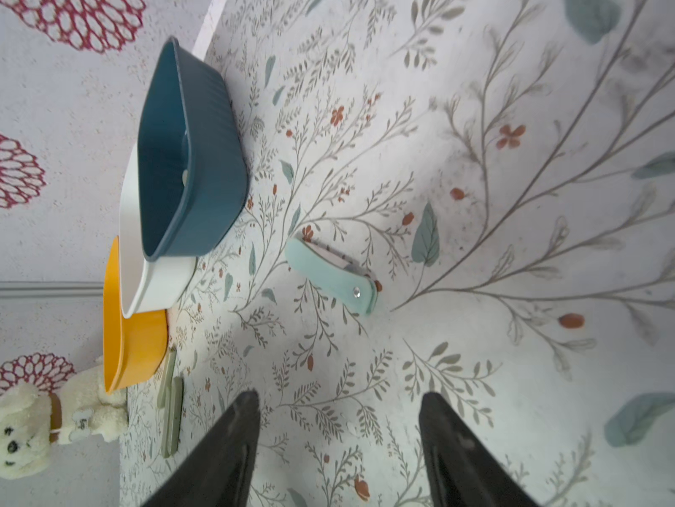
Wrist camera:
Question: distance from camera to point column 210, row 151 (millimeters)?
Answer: It's roughly 272 millimeters from the lens.

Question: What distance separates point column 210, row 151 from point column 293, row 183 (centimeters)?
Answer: About 9.0 centimeters apart.

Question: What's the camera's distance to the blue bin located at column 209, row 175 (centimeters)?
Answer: 26.8 centimeters, roughly.

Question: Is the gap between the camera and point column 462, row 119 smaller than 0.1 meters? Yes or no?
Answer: No.

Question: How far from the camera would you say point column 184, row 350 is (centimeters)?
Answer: Roughly 42.2 centimeters from the viewpoint.

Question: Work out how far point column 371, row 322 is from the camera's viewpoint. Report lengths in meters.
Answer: Roughly 0.185 meters.

